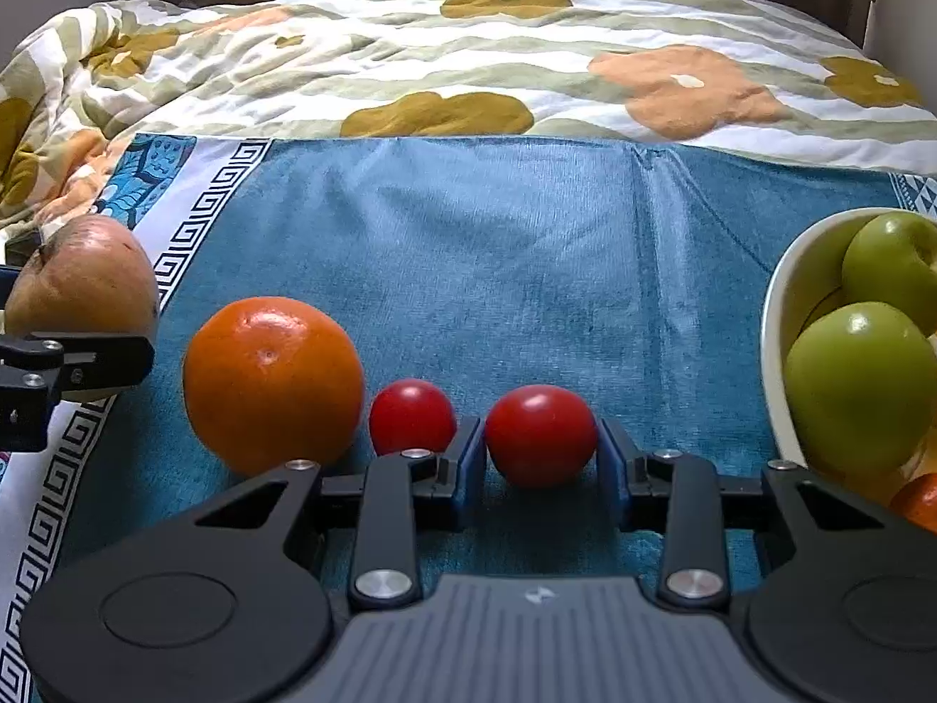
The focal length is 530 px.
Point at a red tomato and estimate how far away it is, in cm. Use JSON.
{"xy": [539, 427], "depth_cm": 13.3}
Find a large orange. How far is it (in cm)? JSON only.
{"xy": [271, 372], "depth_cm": 13.8}
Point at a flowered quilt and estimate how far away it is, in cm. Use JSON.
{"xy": [563, 55], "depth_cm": 76.5}
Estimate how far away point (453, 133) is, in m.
0.639
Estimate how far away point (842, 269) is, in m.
0.195
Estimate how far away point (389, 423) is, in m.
0.149
